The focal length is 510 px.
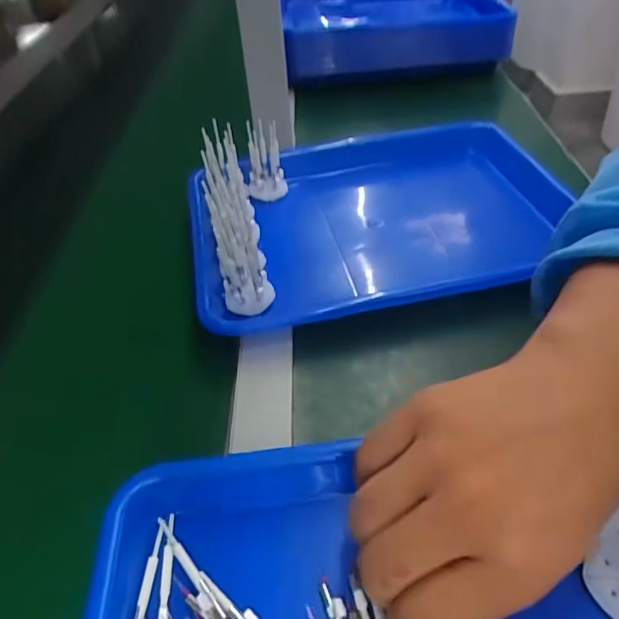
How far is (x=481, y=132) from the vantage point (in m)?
0.555

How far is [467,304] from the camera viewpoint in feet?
1.276

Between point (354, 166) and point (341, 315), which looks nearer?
point (341, 315)

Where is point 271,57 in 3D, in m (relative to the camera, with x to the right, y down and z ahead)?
(-0.066, -0.436, 0.884)

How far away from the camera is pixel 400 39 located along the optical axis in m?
0.660

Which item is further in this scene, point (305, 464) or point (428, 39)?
point (428, 39)

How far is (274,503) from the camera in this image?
28.1cm

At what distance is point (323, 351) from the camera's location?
1.223 feet

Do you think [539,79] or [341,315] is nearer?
[341,315]

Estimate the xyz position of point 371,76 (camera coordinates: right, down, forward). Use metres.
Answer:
(0.087, -0.325, 0.713)

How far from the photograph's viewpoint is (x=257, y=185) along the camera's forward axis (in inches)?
19.84

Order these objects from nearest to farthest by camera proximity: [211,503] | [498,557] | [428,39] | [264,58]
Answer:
[498,557] → [211,503] → [428,39] → [264,58]

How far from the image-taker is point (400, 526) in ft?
0.691

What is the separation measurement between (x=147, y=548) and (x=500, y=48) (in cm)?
78.5

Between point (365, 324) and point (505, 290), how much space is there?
0.112 metres

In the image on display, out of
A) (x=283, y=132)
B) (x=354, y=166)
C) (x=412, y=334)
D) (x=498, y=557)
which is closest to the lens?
(x=498, y=557)

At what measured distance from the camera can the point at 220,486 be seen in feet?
0.924

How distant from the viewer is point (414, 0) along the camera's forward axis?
2.760ft

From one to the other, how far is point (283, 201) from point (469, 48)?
15.69 inches

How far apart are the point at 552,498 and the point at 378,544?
0.236 ft

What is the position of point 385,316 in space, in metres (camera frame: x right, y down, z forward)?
(0.057, 0.006, 0.382)

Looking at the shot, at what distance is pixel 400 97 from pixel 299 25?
22.6 cm

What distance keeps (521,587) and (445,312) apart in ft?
0.731
